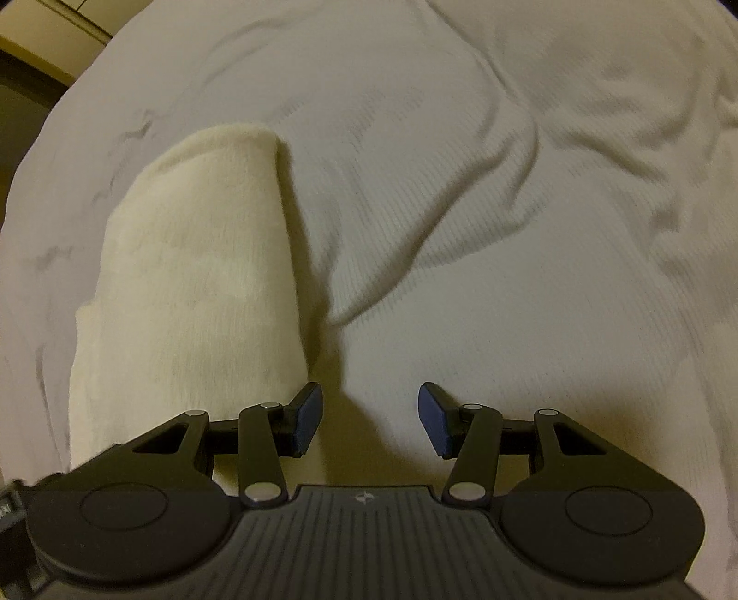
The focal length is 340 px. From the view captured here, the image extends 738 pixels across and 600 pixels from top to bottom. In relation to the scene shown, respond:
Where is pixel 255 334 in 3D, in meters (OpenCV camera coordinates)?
(-0.043, 0.010, 0.130)

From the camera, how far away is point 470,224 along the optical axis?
0.478ft

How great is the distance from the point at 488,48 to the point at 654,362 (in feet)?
0.64

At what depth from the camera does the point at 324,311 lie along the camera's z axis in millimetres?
164

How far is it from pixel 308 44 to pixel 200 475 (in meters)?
0.28

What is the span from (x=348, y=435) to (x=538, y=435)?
0.10 metres

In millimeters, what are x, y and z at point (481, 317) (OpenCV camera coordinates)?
(50, 4, 141)

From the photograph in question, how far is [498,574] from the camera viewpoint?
36mm

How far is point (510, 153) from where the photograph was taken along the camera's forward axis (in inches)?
5.67

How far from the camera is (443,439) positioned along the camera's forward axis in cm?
9.3

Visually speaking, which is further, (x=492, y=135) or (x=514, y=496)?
(x=492, y=135)

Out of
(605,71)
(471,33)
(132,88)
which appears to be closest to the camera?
(605,71)

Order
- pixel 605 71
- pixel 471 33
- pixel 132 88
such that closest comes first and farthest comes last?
1. pixel 605 71
2. pixel 471 33
3. pixel 132 88

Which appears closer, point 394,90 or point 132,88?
point 394,90

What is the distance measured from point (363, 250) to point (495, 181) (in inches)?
2.83

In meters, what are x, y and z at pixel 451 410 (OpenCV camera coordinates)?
(0.026, 0.030, 0.097)

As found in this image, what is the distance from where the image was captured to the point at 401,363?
0.492 ft

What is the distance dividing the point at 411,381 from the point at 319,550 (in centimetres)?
10.8

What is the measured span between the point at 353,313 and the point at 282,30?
256 mm

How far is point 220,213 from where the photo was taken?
0.16 m

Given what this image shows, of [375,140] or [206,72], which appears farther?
[206,72]

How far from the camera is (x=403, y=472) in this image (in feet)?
0.47

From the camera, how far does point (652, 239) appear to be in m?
0.12
